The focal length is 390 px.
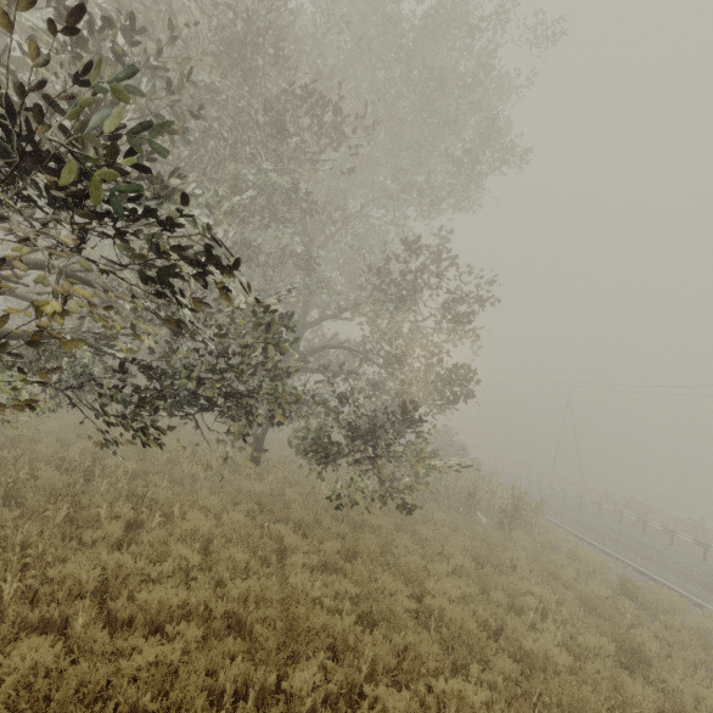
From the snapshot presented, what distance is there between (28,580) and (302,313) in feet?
36.0

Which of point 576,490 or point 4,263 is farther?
point 576,490

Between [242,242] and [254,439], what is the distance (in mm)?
7285

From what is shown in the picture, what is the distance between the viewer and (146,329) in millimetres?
3497

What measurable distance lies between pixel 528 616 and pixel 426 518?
211 inches

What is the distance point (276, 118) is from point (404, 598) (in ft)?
31.4

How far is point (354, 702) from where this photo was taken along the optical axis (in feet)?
15.5

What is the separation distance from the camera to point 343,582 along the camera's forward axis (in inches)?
265

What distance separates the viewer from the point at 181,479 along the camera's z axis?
417 inches

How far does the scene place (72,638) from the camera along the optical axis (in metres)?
4.22

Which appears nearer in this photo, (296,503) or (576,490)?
(296,503)

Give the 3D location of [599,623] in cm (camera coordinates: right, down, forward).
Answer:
(475, 523, 773)

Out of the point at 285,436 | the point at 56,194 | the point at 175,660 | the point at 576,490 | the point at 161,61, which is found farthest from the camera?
the point at 576,490

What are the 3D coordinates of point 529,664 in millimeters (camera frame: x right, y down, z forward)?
(2755, 4912, 6267)

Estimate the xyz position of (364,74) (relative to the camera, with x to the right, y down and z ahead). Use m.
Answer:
(0.24, -9.05, 12.48)

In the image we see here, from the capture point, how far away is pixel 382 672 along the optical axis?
525 centimetres

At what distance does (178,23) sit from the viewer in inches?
291

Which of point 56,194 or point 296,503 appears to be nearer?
point 56,194

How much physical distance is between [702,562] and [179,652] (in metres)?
23.6

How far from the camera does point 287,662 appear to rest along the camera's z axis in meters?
4.60

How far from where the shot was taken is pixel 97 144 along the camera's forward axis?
2194mm

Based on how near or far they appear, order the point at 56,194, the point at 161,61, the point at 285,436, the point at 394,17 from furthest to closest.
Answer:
the point at 285,436, the point at 394,17, the point at 161,61, the point at 56,194

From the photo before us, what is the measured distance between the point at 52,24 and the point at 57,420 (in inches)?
597
